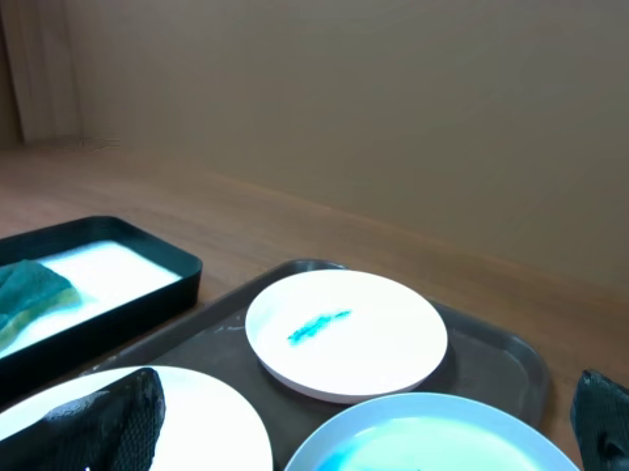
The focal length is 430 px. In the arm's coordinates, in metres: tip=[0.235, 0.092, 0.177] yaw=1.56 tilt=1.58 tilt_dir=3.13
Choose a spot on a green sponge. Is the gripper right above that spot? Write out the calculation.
Green sponge: pixel (24, 289)
Going straight down, the gripper lands: below the picture
Gap right in the picture ≈ -0.282 m
Gap up in the picture ≈ 0.239 m
Picture right, in the arm's axes = (cos(yaw), sin(yaw)) = (cos(1.56), sin(1.56)) = (0.011, 1.000)
Picture up, in the arm's axes = (-sin(yaw), cos(yaw)) = (-1.000, 0.011)
Move = gap right × picture right + gap up × picture up = -0.282 × (0.011, 1.000) + 0.239 × (-1.000, 0.011) = (-0.242, -0.279) m
New position = tip + move = (0.235, 0.092) + (-0.242, -0.279) = (-0.007, -0.187) m
Length of the move = √((-0.242)² + (-0.279)²) = 0.369 m
Lined up (within 0.02 m)? 0.369 ≥ 0.02, so no
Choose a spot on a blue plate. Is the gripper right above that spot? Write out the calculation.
Blue plate: pixel (414, 431)
Going straight down, the gripper lands: below the picture
Gap right in the picture ≈ 0.055 m
Gap up in the picture ≈ 0.145 m
Picture right, in the arm's axes = (cos(yaw), sin(yaw)) = (cos(1.56), sin(1.56)) = (0.011, 1.000)
Picture up, in the arm's axes = (-sin(yaw), cos(yaw)) = (-1.000, 0.011)
Move = gap right × picture right + gap up × picture up = 0.055 × (0.011, 1.000) + 0.145 × (-1.000, 0.011) = (-0.144, 0.057) m
New position = tip + move = (0.235, 0.092) + (-0.144, 0.057) = (0.091, 0.149) m
Length of the move = √((-0.144)² + 0.057²) = 0.155 m
Lined up (within 0.02 m)? 0.155 ≥ 0.02, so no
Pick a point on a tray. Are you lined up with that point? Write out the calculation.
Tray: pixel (493, 368)
Going straight down, the gripper lands: below the picture
Gap right in the picture ≈ 0.138 m
Gap up in the picture ≈ 0.231 m
Picture right, in the arm's axes = (cos(yaw), sin(yaw)) = (cos(1.56), sin(1.56)) = (0.011, 1.000)
Picture up, in the arm's axes = (-sin(yaw), cos(yaw)) = (-1.000, 0.011)
Move = gap right × picture right + gap up × picture up = 0.138 × (0.011, 1.000) + 0.231 × (-1.000, 0.011) = (-0.229, 0.141) m
New position = tip + move = (0.235, 0.092) + (-0.229, 0.141) = (0.006, 0.233) m
Length of the move = √((-0.229)² + 0.141²) = 0.269 m
Lined up (within 0.02 m)? 0.269 ≥ 0.02, so no
